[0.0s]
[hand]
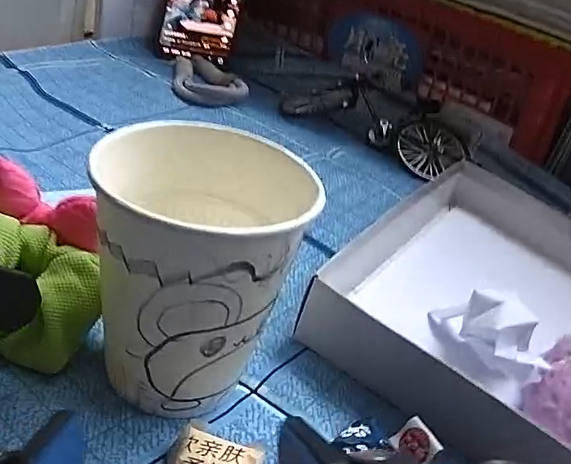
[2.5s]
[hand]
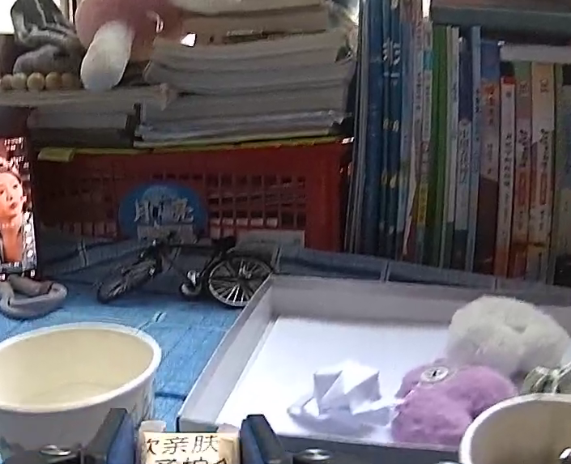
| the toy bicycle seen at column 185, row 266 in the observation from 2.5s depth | 57 cm. |
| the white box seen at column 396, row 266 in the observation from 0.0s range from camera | 34 cm. |
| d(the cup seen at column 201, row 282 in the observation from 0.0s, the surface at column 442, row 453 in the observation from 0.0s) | 13 cm. |
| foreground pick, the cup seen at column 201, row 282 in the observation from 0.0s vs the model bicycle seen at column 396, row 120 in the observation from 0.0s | The cup. |
